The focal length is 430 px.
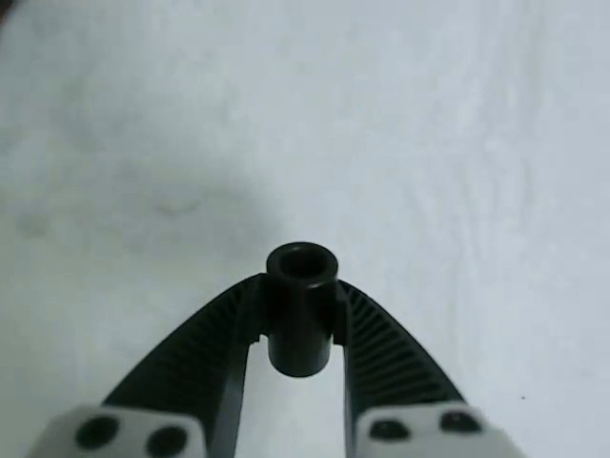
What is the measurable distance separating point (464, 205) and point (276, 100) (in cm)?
7.8

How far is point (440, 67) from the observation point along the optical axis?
154 mm

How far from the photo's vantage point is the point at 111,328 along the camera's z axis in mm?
162

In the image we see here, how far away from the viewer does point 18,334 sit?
0.161 metres

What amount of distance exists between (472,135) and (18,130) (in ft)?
0.536

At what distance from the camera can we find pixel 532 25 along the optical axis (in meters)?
0.153

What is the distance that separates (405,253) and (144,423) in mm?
110

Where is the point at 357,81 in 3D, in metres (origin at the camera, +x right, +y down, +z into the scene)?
(0.015, -0.053, 0.154)

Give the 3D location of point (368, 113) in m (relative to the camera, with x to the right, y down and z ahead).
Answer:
(0.019, -0.042, 0.155)

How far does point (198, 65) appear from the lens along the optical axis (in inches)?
6.03

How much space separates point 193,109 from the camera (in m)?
0.154

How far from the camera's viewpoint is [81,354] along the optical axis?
163mm

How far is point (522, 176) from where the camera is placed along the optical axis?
158 mm

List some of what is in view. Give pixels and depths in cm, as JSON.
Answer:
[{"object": "table", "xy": [477, 143], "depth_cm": 15.7}, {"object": "sleeve", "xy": [302, 325], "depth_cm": 12.0}]

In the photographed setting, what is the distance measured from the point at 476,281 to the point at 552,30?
94 mm
